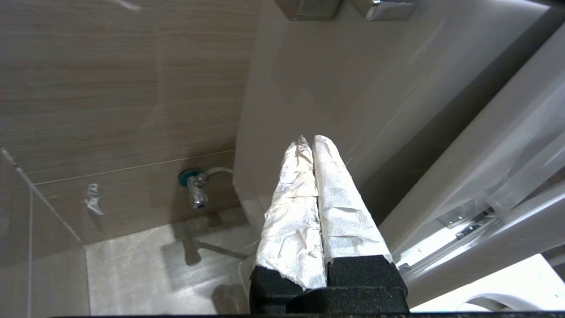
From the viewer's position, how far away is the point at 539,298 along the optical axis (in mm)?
394

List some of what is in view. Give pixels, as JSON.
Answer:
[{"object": "wall valve", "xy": [197, 189]}]

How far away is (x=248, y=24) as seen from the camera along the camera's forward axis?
0.381m
